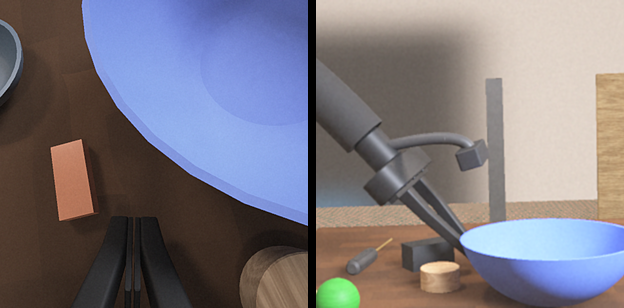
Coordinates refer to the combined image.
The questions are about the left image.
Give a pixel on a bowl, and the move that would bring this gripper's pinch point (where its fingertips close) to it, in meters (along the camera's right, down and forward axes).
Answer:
(231,93), offset (0.055, -0.071, 0.027)

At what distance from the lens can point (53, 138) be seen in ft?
0.47

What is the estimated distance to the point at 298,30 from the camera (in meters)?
0.15

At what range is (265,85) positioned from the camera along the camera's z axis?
0.14 m

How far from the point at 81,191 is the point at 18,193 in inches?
1.83

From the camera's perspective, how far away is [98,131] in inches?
5.56

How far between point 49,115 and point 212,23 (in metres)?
0.12

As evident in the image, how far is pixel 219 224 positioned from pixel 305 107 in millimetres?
81

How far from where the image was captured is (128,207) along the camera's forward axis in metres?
0.13

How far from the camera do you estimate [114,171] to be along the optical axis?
134 mm

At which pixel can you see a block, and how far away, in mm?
(74, 181), 122 mm

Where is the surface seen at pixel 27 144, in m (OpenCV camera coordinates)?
(-0.082, -0.006, 0.142)

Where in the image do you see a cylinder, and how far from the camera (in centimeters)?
(290, 280), 9.4 centimeters

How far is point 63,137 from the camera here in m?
0.14

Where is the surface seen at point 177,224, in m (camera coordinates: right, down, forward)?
(0.012, 0.038, 0.124)

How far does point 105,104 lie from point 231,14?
10.1 cm

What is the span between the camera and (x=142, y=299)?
0.12 metres
